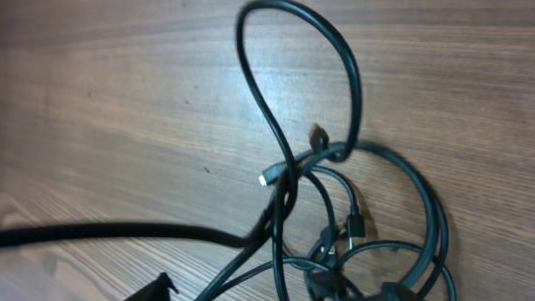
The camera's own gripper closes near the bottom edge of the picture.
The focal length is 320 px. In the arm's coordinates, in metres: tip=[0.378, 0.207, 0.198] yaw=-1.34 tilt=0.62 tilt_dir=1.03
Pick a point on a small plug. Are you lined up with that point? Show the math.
Small plug: pixel (356, 228)
Going straight down, the gripper lands at: (388, 216)
Offset right in the image ≈ -0.026 m
Offset up in the image ≈ -0.011 m
Image right, in the arm's axes = (cos(yaw), sin(yaw)) = (cos(-1.34), sin(-1.34)) = (0.229, -0.973)
Image up, in the arm's axes = (-sin(yaw), cos(yaw)) = (0.973, 0.229)
Move = offset right * image right + offset up * image up = -0.026 * (0.229, -0.973) + (-0.011) * (0.973, 0.229) = (-0.017, 0.023) m
Goal = tip + move = (0.378, 0.207) + (-0.017, 0.023) = (0.361, 0.230) m
Distance to move = sqrt((-0.017)^2 + 0.023^2) = 0.029 m
Lined up (within 0.02 m)? 0.029 >= 0.02, so no
